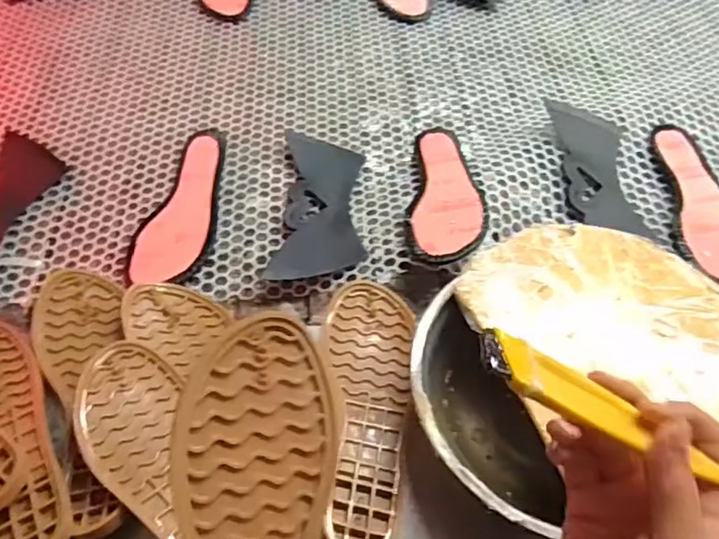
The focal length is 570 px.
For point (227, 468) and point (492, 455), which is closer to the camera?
point (227, 468)

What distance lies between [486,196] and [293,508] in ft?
1.344

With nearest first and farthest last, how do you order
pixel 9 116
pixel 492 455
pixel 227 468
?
pixel 227 468 < pixel 492 455 < pixel 9 116

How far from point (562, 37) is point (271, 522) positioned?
0.788 metres

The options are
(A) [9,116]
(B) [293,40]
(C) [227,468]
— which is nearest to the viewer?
(C) [227,468]

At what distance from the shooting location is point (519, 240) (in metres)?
0.477

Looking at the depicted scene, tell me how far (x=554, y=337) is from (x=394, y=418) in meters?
0.136

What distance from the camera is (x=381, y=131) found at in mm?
701

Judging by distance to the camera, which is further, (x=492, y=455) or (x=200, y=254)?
(x=200, y=254)

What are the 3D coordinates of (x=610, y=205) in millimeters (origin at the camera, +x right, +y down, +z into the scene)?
(271, -69, 635)

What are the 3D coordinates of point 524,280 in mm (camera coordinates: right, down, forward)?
(129, 9, 455)

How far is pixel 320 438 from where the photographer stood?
300 mm

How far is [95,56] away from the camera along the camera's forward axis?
29.56 inches

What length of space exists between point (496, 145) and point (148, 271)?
414 mm

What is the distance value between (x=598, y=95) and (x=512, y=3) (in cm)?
22.7

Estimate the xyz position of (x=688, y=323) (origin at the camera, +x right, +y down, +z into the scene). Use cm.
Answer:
(24.6, 4.1, 43.8)

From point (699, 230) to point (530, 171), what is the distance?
17.9 centimetres

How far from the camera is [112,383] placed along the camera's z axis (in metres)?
0.427

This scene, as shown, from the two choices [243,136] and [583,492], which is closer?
[583,492]

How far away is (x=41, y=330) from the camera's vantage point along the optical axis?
1.528 feet

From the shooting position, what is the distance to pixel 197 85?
0.727 meters

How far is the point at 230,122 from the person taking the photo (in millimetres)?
694

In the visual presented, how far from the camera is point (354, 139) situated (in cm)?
69.1
